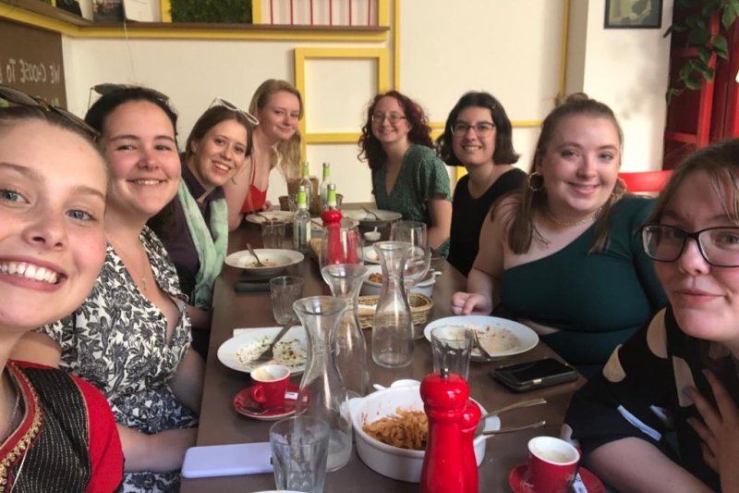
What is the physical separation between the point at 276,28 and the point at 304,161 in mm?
883

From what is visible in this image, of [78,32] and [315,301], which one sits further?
[78,32]

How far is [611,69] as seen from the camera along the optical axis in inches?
161

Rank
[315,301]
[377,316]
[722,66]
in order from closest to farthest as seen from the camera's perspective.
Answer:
1. [315,301]
2. [377,316]
3. [722,66]

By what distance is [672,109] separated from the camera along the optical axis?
13.8ft

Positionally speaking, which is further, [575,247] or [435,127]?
[435,127]

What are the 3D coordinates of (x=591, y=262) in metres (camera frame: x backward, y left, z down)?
(-1.59, -0.58, 0.04)

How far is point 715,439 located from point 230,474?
76 centimetres

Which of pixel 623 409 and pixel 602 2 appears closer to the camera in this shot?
pixel 623 409

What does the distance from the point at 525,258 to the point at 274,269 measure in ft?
2.79

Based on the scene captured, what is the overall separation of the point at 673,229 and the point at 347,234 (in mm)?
1046

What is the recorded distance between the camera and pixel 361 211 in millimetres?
3143

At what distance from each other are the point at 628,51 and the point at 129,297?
3744 millimetres

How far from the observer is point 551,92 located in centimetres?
439

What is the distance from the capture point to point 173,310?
5.42 ft

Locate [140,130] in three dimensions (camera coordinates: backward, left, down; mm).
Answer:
(-1593, 596, -301)

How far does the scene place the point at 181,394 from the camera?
1623 millimetres

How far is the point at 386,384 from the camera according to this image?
122cm

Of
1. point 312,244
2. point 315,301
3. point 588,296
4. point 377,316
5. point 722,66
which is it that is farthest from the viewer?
point 722,66

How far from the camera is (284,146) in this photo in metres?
3.64

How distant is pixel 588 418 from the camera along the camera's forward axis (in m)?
1.02

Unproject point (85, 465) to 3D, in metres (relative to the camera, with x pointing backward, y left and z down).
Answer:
(-0.97, 0.45, 0.35)

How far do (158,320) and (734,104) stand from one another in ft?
12.0
